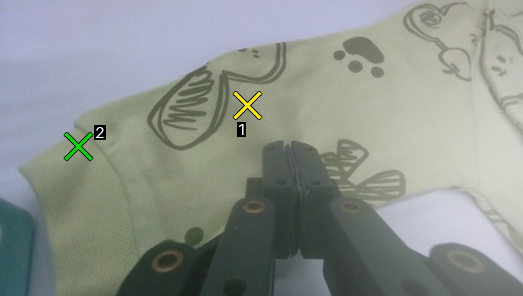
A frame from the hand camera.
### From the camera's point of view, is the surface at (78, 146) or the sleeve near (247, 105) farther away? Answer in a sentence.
Comparing the sleeve near (247, 105) with the surface at (78, 146), the object at greater depth is the sleeve near (247, 105).

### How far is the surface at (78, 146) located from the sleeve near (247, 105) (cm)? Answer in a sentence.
The distance separating the surface at (78, 146) and the sleeve near (247, 105) is roughly 6.4 cm.

